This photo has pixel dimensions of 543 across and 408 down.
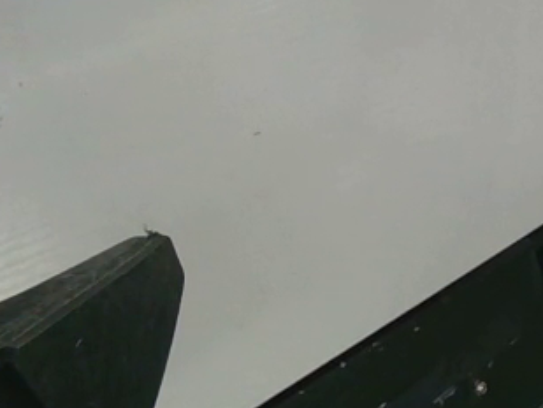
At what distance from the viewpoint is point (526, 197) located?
525 mm

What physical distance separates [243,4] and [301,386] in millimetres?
220

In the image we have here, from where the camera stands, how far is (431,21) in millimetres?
463

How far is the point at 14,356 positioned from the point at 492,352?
47.5 cm

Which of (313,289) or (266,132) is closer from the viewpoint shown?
(266,132)

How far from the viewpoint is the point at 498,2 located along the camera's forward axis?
0.486 m

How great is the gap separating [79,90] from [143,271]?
0.829ft

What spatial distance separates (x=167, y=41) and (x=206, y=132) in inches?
1.96

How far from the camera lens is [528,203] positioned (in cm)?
52.5

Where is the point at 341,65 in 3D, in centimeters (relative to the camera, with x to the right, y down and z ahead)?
(4.1, -7.9, 43.6)

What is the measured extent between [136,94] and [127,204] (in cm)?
5.4

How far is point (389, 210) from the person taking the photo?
466mm

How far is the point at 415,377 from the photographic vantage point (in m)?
0.495

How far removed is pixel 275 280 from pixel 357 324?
0.067 meters

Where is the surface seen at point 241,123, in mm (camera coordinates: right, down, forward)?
(-14, -43, 412)

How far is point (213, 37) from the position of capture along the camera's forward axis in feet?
1.307

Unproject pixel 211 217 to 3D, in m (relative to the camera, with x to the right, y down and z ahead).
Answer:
(-0.029, 0.007, 0.412)

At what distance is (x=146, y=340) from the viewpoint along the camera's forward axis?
0.139m

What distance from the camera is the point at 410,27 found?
1.494 feet
